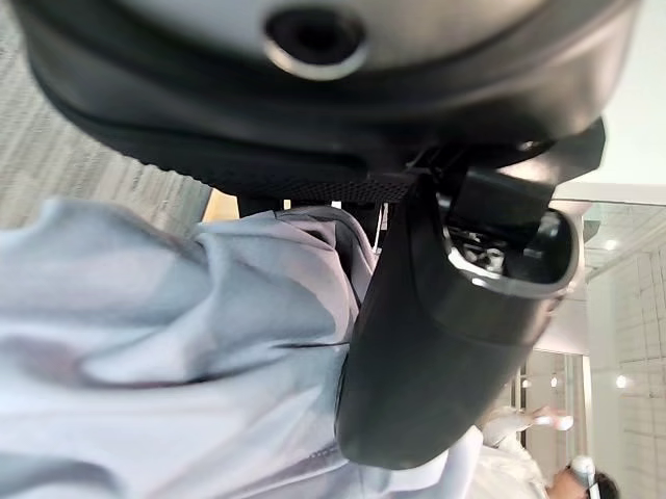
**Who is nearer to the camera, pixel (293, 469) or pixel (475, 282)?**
pixel (475, 282)

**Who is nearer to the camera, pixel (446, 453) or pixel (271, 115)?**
pixel (271, 115)

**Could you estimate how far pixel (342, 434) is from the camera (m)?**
0.10

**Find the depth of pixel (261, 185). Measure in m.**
0.08

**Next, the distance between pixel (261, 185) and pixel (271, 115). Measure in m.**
0.03

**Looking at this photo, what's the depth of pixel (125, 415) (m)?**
0.09

